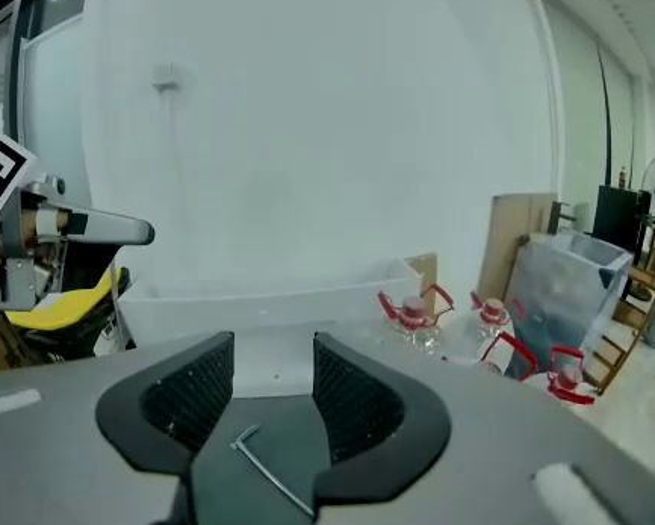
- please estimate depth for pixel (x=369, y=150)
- around 78.7 cm
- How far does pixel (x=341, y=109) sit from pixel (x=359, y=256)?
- around 55.8 cm
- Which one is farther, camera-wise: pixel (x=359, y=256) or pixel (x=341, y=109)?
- pixel (x=359, y=256)
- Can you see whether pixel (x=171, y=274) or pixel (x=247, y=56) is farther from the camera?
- pixel (x=171, y=274)
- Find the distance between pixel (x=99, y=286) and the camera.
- around 55.0 cm
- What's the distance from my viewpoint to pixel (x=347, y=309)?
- around 76.3 cm
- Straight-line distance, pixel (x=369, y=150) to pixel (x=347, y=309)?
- around 56.1 cm
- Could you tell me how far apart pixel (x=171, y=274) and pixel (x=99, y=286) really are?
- around 28.4 cm
